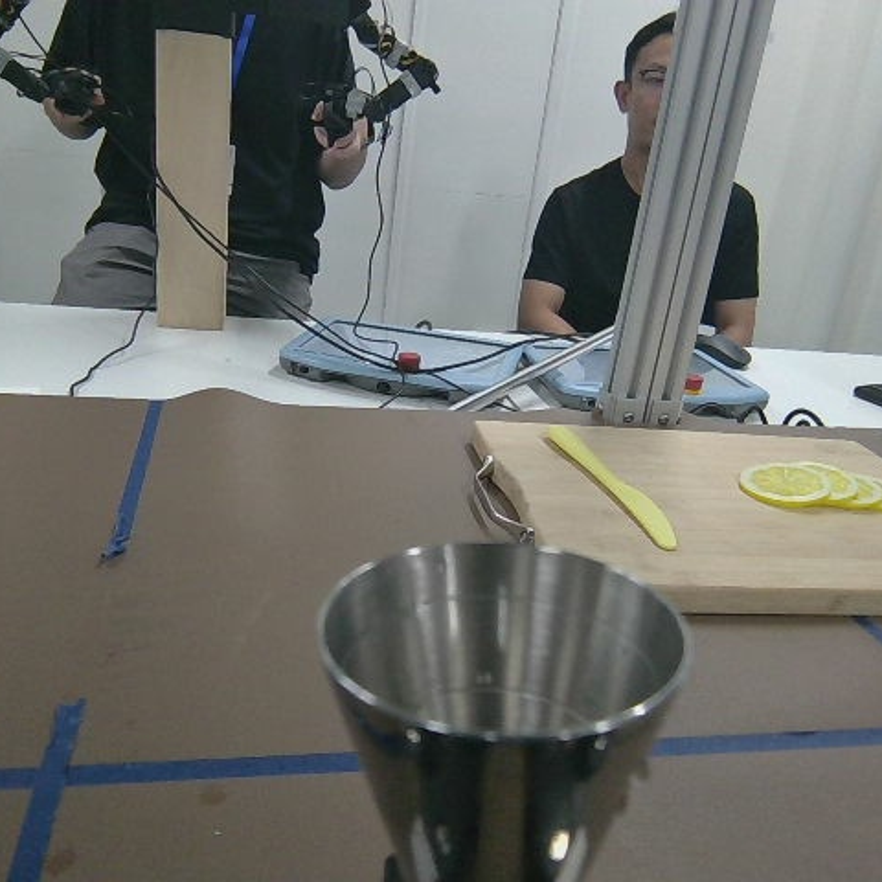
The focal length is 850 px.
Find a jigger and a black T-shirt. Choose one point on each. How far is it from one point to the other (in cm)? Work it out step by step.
Jigger: pixel (504, 678), depth ≈ 18.8 cm
Black T-shirt: pixel (583, 239), depth ≈ 181.9 cm
Difference across the image ≈ 59.2 cm
Depth difference = 181.9 − 18.8 = 163.1 cm
Total distance = √(difference across the image² + depth difference²) = √(59.2² + 163.1²) = 173.5 cm
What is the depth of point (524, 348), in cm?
122.8
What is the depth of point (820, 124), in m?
2.456
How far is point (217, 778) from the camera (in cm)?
31.5
